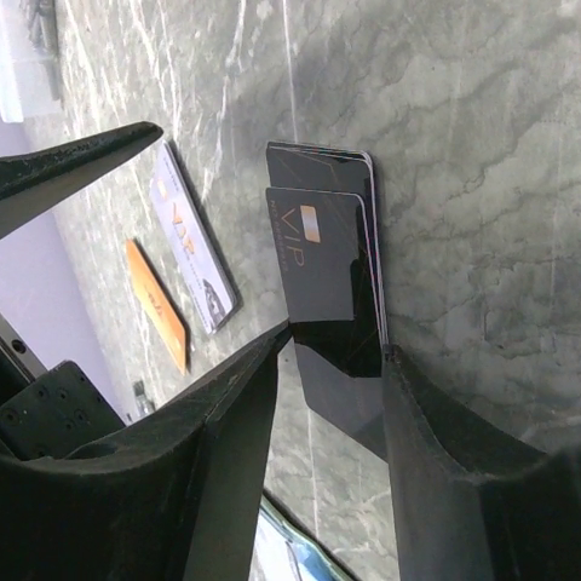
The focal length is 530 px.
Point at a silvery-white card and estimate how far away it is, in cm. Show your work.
Position in the image: (197, 260)
Edges: (156, 166), (223, 320)
Span in pixels = √((223 − 156)² + (320 − 166)²) = 168 px
True span ≈ 8.5 cm
Distance from the camera = focal length × true span ÷ span in pixels = 530 × 8.5 ÷ 168 = 26.8 cm
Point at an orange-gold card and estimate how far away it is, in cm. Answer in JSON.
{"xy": [148, 289], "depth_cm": 36.9}
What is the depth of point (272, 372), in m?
0.136
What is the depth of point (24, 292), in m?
0.751
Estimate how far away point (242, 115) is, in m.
0.183
